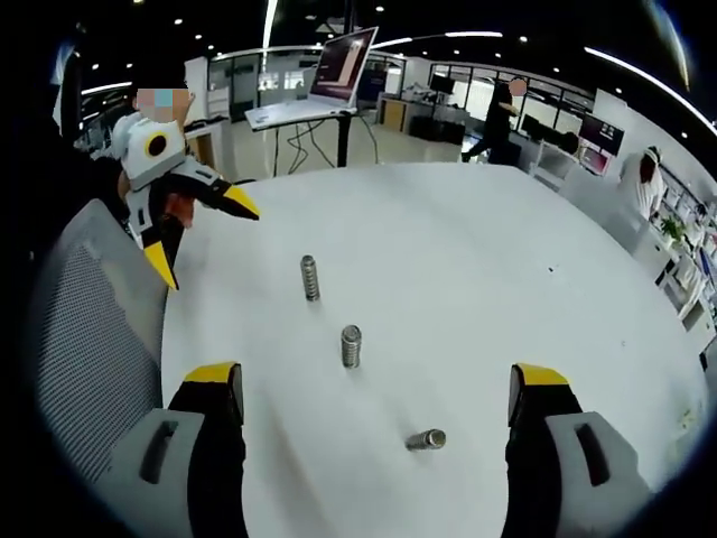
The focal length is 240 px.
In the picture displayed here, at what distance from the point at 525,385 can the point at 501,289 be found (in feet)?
0.829

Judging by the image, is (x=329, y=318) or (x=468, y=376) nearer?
(x=468, y=376)

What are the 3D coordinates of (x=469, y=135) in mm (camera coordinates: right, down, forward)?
(2209, -2819, 4234)

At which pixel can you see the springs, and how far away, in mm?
(350, 346), 177 mm

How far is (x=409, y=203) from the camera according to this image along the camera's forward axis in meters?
0.457

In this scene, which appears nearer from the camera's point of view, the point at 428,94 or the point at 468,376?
the point at 468,376

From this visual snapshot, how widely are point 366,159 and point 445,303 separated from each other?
2848 millimetres

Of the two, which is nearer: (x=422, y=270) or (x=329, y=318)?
(x=329, y=318)

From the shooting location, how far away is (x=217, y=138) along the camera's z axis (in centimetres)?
143.3

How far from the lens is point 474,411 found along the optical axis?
17.4 centimetres

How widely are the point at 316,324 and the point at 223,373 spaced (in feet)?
0.515

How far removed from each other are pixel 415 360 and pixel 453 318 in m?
0.073

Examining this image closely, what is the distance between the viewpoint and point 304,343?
0.725 ft

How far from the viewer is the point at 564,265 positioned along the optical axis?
36.2 cm

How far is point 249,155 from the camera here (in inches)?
103.73

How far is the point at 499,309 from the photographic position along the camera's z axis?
0.886 ft

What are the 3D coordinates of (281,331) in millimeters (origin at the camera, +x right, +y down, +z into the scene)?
(-89, 68, 229)

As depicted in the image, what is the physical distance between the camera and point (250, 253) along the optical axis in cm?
31.3
